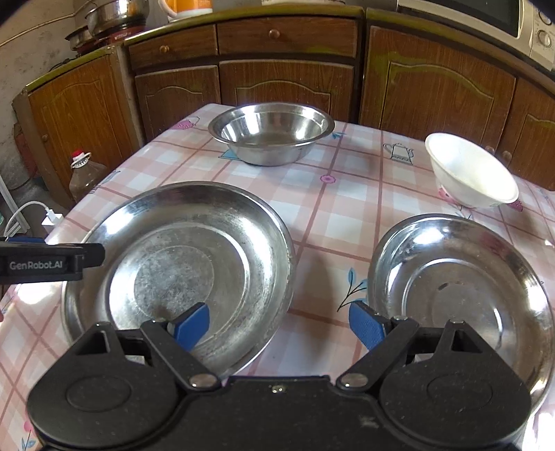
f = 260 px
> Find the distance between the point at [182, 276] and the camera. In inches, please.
about 8.5 in
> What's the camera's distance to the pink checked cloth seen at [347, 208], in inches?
about 10.7 in
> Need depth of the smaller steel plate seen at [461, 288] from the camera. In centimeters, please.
about 19.4 cm
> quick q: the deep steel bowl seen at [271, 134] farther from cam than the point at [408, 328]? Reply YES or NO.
YES
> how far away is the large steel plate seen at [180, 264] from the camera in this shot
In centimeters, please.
about 22.6 cm
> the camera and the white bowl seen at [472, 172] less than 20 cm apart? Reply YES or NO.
NO
